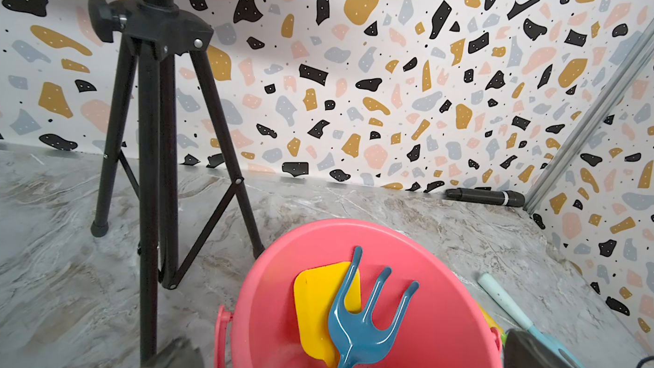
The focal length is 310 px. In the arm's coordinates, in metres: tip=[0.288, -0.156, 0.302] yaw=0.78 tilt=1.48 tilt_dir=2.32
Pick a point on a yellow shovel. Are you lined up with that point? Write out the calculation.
Yellow shovel: pixel (313, 307)
Spot straight below the gripper: below the picture
Gap right in the picture ≈ 0.019 m
Gap up in the picture ≈ 0.143 m
Picture right, in the arm's axes = (cos(yaw), sin(yaw)) = (cos(0.78), sin(0.78)) = (0.711, 0.703)
Picture up, in the arm's axes = (-sin(yaw), cos(yaw)) = (-0.703, 0.711)
Move = gap right × picture right + gap up × picture up = 0.019 × (0.711, 0.703) + 0.143 × (-0.703, 0.711) = (-0.087, 0.115) m
Target = tip + move = (0.288, -0.156) + (-0.087, 0.115) = (0.201, -0.041) m
Distance to move = √((-0.087)² + 0.115²) = 0.144 m
Lined up (within 0.02 m)? 0.144 ≥ 0.02, so no
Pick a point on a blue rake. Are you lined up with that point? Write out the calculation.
Blue rake: pixel (361, 323)
Spot straight below the gripper: below the picture
Gap right in the picture ≈ 0.069 m
Gap up in the picture ≈ 0.135 m
Picture right, in the arm's axes = (cos(yaw), sin(yaw)) = (cos(0.78), sin(0.78)) = (0.711, 0.703)
Picture up, in the arm's axes = (-sin(yaw), cos(yaw)) = (-0.703, 0.711)
Move = gap right × picture right + gap up × picture up = 0.069 × (0.711, 0.703) + 0.135 × (-0.703, 0.711) = (-0.046, 0.144) m
Target = tip + move = (0.288, -0.156) + (-0.046, 0.144) = (0.242, -0.012) m
Distance to move = √((-0.046)² + 0.144²) = 0.151 m
Lined up (within 0.02 m)? 0.151 ≥ 0.02, so no
